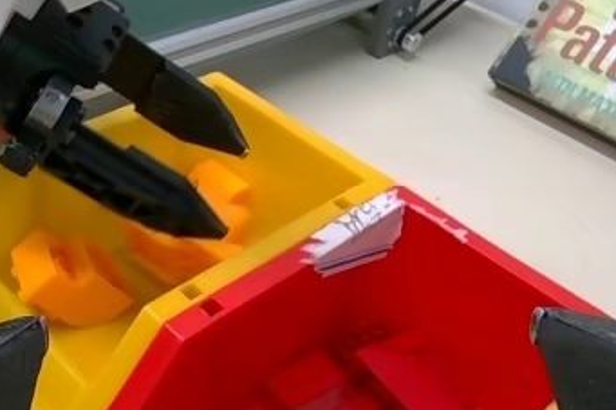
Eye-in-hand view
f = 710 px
The orange block at 69,282 — how long is it?

2.2 in

How wide must the gripper open to fit around the orange block at 69,282?

1.5 in

